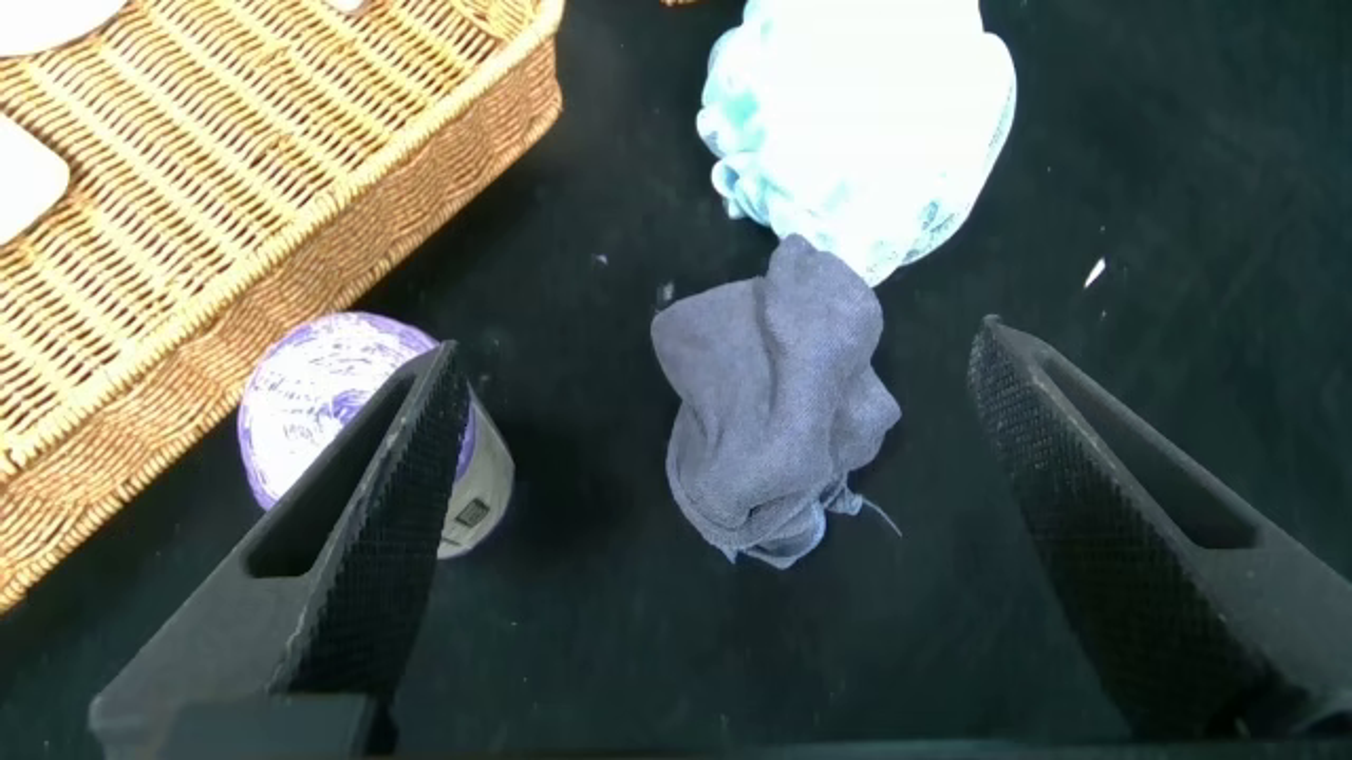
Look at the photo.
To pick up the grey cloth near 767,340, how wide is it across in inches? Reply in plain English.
Around 3.4 in, I'd say.
